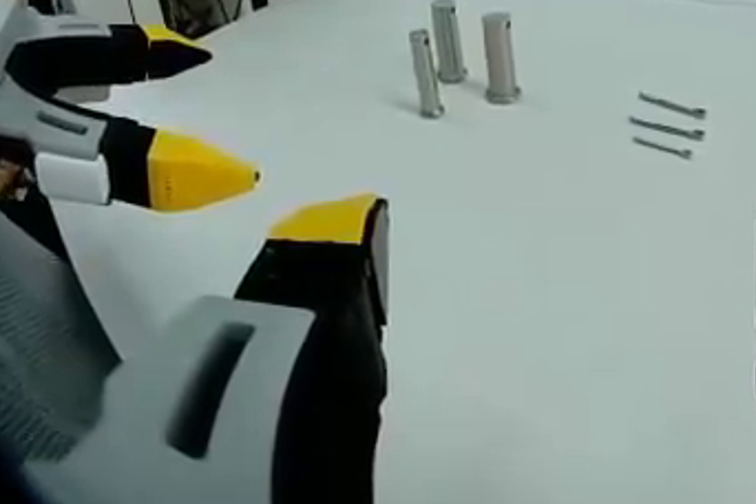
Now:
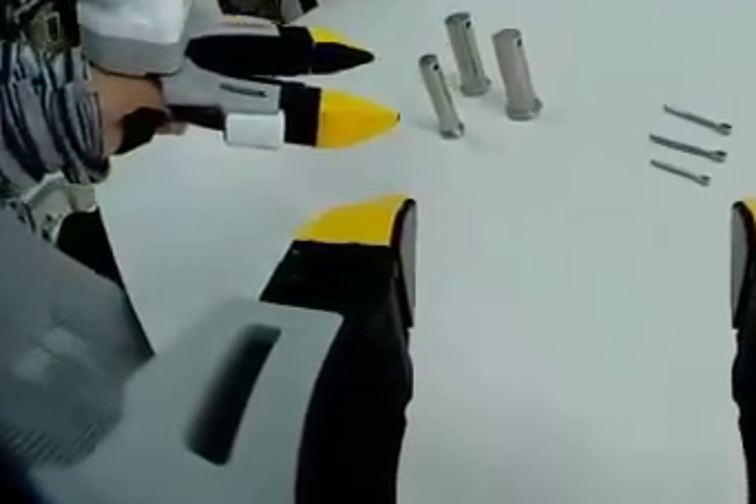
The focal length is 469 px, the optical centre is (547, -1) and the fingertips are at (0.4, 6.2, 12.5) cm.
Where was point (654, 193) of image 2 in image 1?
[637, 168]
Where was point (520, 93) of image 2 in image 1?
[503, 77]
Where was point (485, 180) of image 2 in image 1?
[465, 159]
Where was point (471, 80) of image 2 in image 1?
[450, 68]
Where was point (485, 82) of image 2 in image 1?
[462, 71]
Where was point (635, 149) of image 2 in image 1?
[616, 128]
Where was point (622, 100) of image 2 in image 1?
[598, 90]
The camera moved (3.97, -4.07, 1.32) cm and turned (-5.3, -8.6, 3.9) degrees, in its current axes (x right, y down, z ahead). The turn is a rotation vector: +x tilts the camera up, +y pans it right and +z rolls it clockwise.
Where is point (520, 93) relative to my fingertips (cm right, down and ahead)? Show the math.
Same point in image 1: (503, 77)
Lens distortion: small
Without the rotation = (503, 77) rotated by (5.3, 8.6, -3.9) degrees = (578, 33)
Shift in y = 33 - 93 = -60 px
Pixels from centre = 33 - (-1) = 34 px
Depth = (focal length · move down - pixels from centre · move ahead) / shift = (469 · (-4.07) - 34 · 1.32) / (-60) = (-1908.83 - 44.88) / (-60) = -1953.71 / (-60) = 32.6 cm
Right of the camera ≈ -1.9 cm
Down from the camera ≈ 6.7 cm
From the fingertips = (right, down, depth) - fingertips = (-1.9, 6.7, 32.6) - (0.4, 6.2, 12.5) = (-2.3, 0.5, 20.1) cm
Is that point where the fingertips would close? no
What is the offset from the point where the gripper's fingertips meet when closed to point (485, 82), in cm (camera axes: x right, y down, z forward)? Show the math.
Same point in image 1: (462, 71)
Lens distortion: small
Without the rotation = (462, 71) rotated by (5.3, 8.6, -3.9) degrees = (537, 29)
Shift in y = 29 - 82 = -53 px
Pixels from centre = 29 - (-1) = 30 px
Depth = (focal length · move down - pixels from centre · move ahead) / shift = (469 · (-4.07) - 30 · 1.32) / (-53) = (-1908.83 - 39.6) / (-53) = -1948.43 / (-53) = 36.8 cm
Right of the camera ≈ -5.0 cm
Down from the camera ≈ 6.7 cm
From the fingertips = (right, down, depth) - fingertips = (-5.0, 6.7, 36.8) - (0.4, 6.2, 12.5) = (-5.4, 0.5, 24.3) cm
Is that point where the fingertips would close? no
